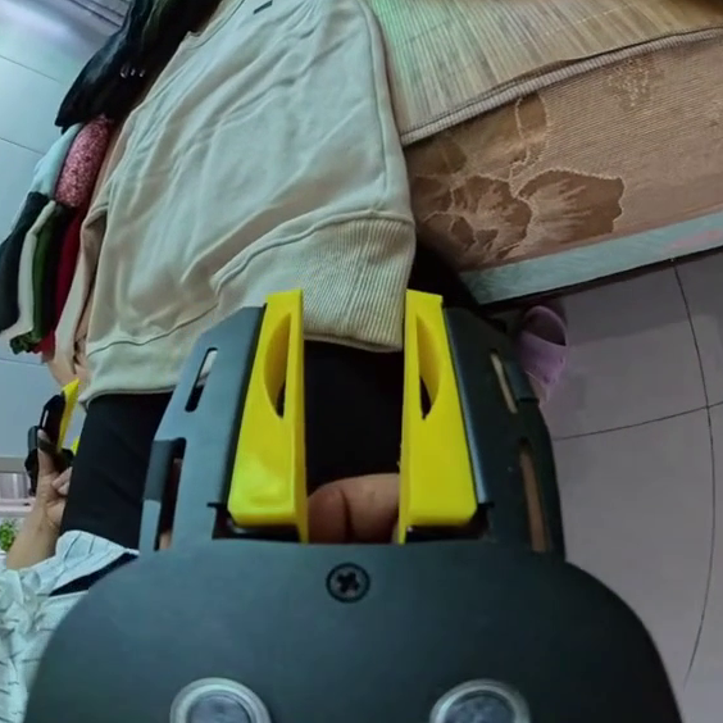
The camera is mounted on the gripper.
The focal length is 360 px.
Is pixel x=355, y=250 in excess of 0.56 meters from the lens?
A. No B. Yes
A
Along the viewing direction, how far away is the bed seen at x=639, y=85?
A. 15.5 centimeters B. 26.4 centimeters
A
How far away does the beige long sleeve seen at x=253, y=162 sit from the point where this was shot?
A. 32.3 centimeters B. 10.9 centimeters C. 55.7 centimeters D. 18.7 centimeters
A
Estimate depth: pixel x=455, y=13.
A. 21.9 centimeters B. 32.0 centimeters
A
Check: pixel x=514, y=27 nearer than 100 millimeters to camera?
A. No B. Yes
A
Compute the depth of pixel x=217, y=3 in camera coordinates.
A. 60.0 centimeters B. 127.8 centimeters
A
